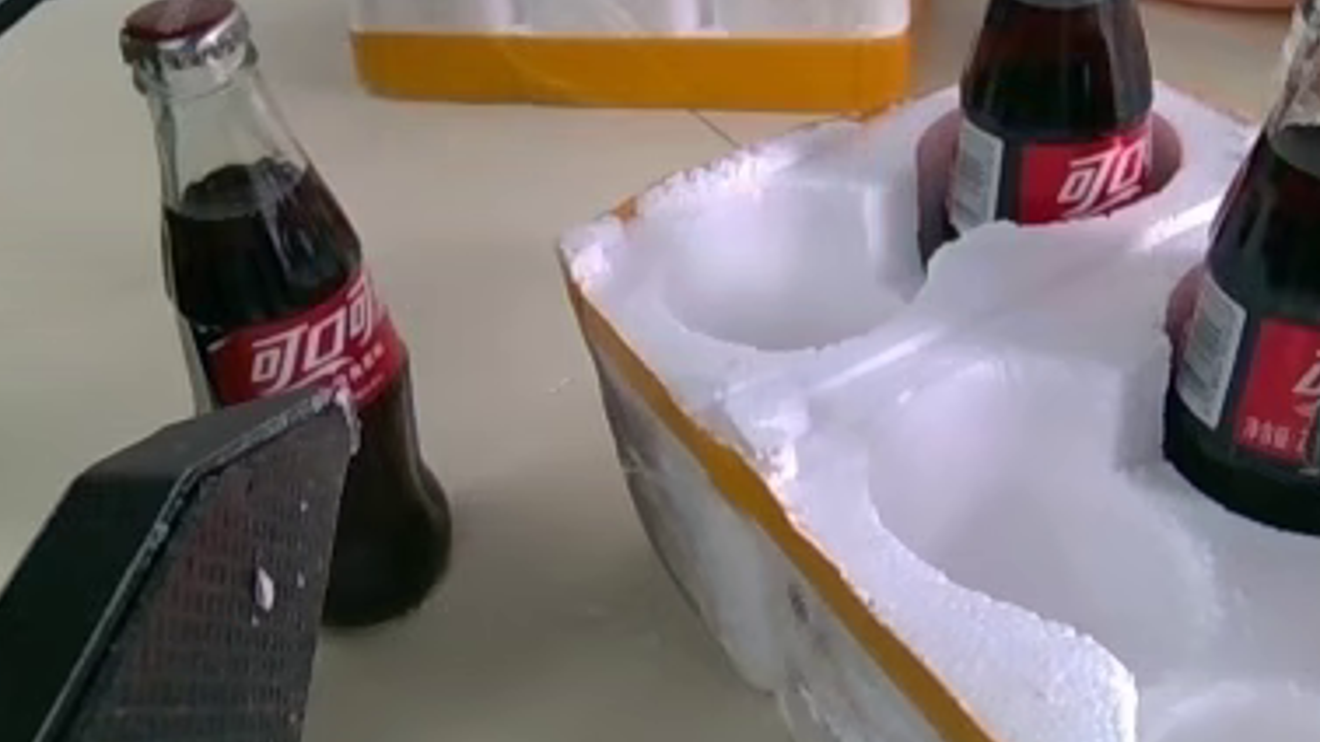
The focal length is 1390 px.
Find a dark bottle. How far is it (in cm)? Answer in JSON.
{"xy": [1052, 141], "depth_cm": 33.7}
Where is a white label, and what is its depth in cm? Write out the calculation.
Position in the image: (1216, 327)
Opposite edges: (1194, 412), (1225, 294)
Span in pixels = √((1225 − 1194)² + (412 − 294)²) = 122 px
Actual span ≈ 2.6 cm
Depth = focal length × actual span / span in pixels = 1390 × 2.6 / 122 = 29.6 cm
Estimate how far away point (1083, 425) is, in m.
0.297
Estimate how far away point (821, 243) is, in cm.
36.0
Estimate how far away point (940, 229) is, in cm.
37.9
